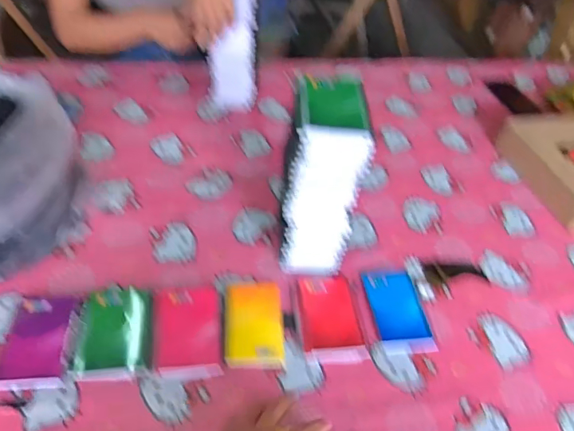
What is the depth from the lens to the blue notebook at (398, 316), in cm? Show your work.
Edge pixels: (388, 270), (413, 351)
True size parallel to the image plane ~ 13.0 cm
Apparent size = sqrt((413 - 388)**2 + (351 - 270)**2) = 85 px
Focal length ~ 470 px
Distance = focal length * true size / apparent size = 470 * 13.0 / 85 = 71.9 cm
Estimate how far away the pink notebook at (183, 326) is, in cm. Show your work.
Edge pixels: (187, 288), (187, 377)
True size parallel to the image plane ~ 12.7 cm
Apparent size = 377 - 288 = 89 px
Distance = focal length * true size / apparent size = 470 * 12.7 / 89 = 67.1 cm
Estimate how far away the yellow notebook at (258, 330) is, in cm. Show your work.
Edge pixels: (254, 282), (254, 368)
True size parallel to the image plane ~ 12.5 cm
Apparent size = 368 - 282 = 86 px
Distance = focal length * true size / apparent size = 470 * 12.5 / 86 = 68.3 cm
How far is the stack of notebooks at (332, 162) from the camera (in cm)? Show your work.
Edge pixels: (341, 76), (310, 274)
True size parallel to the image plane ~ 30.0 cm
Apparent size = sqrt((341 - 310)**2 + (274 - 76)**2) = 200 px
Distance = focal length * true size / apparent size = 470 * 30.0 / 200 = 70.5 cm
